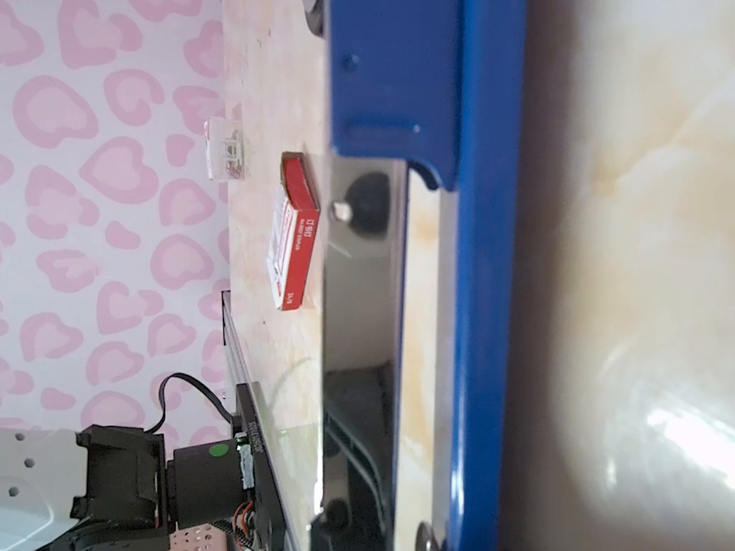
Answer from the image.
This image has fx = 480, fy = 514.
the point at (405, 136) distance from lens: 7 cm
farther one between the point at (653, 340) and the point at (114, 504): The point at (114, 504)
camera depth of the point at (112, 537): 37 cm
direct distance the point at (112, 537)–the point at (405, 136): 40 cm
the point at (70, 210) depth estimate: 66 cm
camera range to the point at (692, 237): 6 cm
